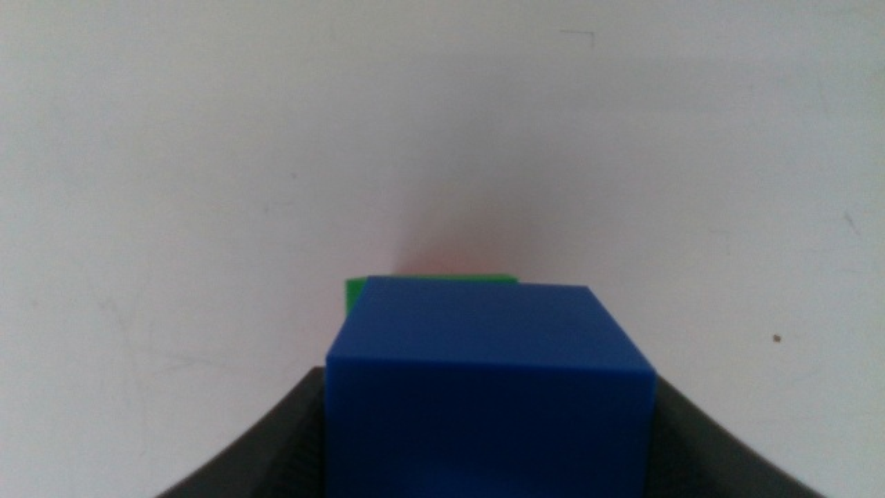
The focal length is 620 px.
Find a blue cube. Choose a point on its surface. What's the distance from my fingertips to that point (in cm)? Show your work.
Where the fingertips would meet: pixel (477, 414), depth ≈ 11.9 cm
Blue cube: pixel (490, 375), depth ≈ 11.4 cm
Ahead = object depth − fingertip depth = 11.4 − 11.9 = -0.5 cm
Right of the fingertips ≈ 0.2 cm
Down from the fingertips ≈ -0.8 cm
Straight-line distance = √(ahead² + right² + down²) = √((-0.5)² + 0.2² + (-0.8)²) = 1.0 cm
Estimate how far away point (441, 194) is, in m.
0.272
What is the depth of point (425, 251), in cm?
27.1
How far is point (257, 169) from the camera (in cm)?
26.9
